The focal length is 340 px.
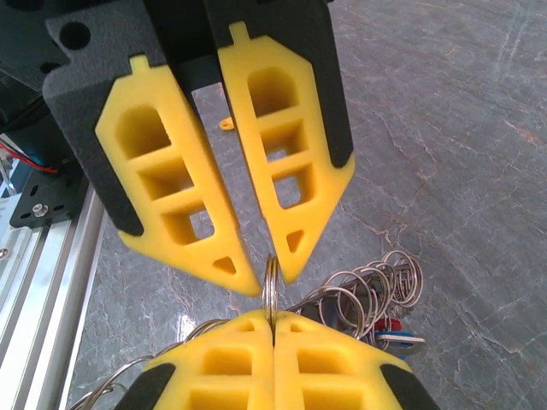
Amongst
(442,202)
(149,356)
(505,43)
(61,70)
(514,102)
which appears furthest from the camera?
(505,43)

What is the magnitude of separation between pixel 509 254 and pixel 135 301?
276mm

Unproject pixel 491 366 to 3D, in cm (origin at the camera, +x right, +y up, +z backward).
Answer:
(12.4, -9.5, -19.0)

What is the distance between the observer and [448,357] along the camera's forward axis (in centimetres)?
19.7

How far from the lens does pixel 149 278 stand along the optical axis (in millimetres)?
270

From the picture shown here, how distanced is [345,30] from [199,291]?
0.407 metres

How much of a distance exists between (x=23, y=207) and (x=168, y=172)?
1.143ft

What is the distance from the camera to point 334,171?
8.6 centimetres

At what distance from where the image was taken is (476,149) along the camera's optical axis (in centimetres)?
29.1

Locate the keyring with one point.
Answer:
(270, 286)

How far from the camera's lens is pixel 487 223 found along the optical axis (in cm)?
24.6

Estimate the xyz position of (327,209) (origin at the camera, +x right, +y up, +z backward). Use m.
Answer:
(0.013, -0.002, -0.088)

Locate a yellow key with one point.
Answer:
(226, 124)

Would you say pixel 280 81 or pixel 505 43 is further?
pixel 505 43

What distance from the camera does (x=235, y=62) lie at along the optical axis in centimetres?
7.5

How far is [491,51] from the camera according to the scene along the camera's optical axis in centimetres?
37.5

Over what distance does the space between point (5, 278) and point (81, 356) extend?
0.415ft

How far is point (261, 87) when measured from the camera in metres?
0.082

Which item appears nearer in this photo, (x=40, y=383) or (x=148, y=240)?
(x=148, y=240)
